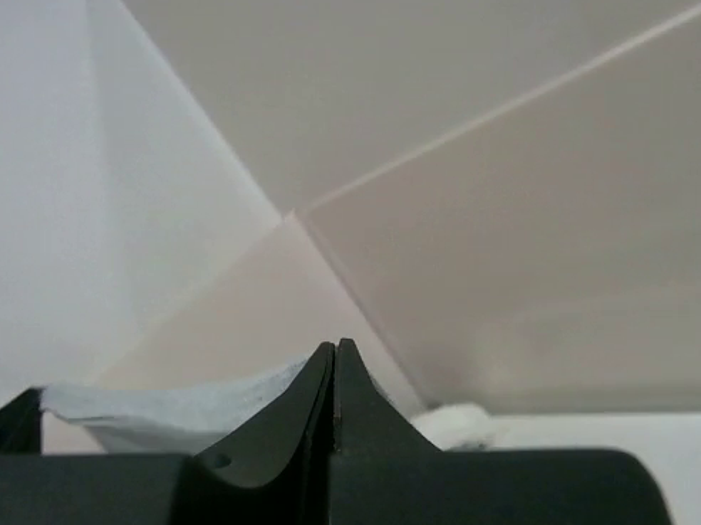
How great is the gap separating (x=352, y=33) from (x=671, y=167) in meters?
0.48

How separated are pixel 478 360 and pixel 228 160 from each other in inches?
25.69

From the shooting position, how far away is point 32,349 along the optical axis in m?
0.85

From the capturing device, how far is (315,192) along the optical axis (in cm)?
110.3

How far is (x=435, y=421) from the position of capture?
1.08m

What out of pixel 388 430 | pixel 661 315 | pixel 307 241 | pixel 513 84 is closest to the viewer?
pixel 388 430

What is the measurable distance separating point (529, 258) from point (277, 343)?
498mm

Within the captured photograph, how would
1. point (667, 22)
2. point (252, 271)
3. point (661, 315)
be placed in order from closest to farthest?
point (667, 22) → point (661, 315) → point (252, 271)

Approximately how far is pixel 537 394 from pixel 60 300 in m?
0.86

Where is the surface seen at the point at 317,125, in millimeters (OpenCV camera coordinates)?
(-59, -240, 996)

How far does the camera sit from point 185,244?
1.06 metres

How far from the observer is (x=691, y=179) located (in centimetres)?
66.9

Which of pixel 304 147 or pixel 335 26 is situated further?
pixel 304 147

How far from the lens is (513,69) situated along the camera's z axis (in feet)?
2.39

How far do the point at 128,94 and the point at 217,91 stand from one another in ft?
0.53

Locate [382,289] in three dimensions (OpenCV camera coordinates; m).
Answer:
(0.066, 0.056, 1.155)

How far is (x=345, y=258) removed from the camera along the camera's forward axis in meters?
1.17

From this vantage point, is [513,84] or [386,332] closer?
[513,84]

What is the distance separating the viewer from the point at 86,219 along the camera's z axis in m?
0.95

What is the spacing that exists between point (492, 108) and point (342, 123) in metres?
0.28

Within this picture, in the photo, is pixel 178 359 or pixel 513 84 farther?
pixel 178 359

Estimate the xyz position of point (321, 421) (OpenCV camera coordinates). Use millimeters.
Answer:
(-5, 27, 95)

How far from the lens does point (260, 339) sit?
106.2cm
